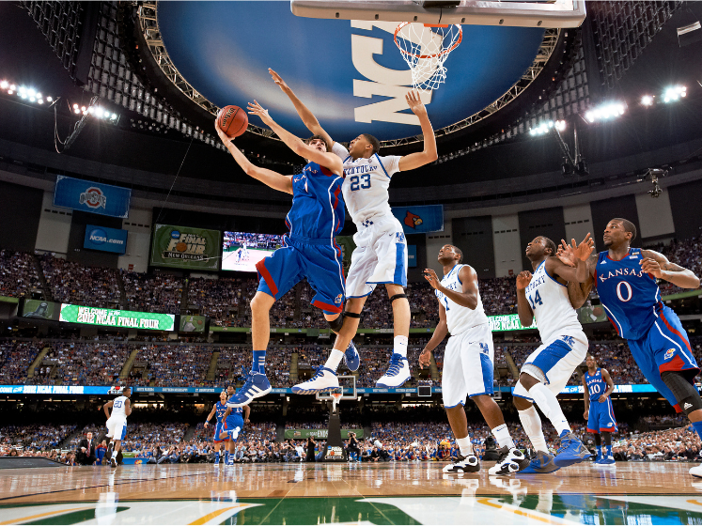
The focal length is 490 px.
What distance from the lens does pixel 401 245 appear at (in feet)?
16.9

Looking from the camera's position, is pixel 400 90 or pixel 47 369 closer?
pixel 400 90

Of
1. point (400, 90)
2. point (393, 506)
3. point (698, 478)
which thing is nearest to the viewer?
point (393, 506)

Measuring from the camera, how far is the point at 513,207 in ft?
117

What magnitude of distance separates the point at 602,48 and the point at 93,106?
25174mm

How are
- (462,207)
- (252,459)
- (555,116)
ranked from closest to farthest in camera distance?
(252,459), (555,116), (462,207)

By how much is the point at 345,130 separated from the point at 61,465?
1496 centimetres

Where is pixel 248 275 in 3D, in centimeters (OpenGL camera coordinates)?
(-764, -95, -3721)

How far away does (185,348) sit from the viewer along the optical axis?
106 feet

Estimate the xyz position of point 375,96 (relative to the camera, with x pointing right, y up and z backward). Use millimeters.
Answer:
(828, 5602, -16593)

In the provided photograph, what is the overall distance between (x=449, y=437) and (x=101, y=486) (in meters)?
26.3

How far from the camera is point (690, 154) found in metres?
30.0

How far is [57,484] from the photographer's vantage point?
16.4ft

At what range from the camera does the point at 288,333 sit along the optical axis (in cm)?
3535

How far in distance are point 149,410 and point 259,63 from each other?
22.6m

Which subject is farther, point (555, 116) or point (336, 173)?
point (555, 116)

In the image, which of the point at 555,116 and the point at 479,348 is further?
the point at 555,116

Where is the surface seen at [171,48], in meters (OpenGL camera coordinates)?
(-5.85, 7.01, -16.31)

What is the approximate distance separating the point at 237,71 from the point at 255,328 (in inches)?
539

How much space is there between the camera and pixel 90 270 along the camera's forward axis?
32862mm

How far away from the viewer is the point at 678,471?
19.6 feet

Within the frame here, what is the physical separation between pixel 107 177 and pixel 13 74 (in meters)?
9.05

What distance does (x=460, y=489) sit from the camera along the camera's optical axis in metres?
3.41
